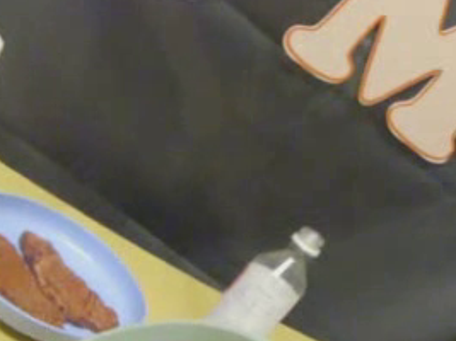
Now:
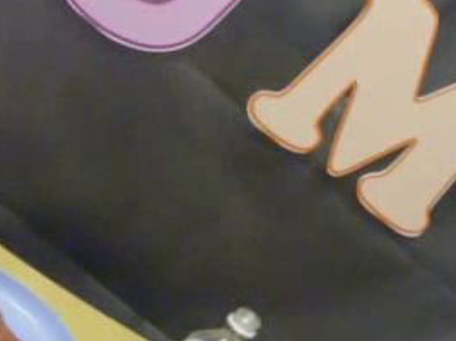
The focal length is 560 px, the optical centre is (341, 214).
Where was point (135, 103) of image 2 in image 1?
[173, 42]
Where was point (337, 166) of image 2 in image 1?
[367, 95]
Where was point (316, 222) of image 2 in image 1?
[349, 150]
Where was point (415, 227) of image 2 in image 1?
[442, 154]
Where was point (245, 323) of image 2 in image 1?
[309, 241]
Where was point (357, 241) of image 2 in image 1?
[388, 168]
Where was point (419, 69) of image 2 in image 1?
[442, 4]
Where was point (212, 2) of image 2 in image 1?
out of view
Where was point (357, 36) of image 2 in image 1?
out of view
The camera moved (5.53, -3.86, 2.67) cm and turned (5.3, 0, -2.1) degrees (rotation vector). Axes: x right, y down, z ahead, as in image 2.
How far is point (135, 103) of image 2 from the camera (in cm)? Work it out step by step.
Match in image 1: (173, 42)
Lens distortion: too large to triangulate
Depth by eye ≈ 70.0 cm
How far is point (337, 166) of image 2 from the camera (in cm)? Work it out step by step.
Match in image 1: (367, 95)
Lens distortion: too large to triangulate
Depth by eye ≈ 79.9 cm
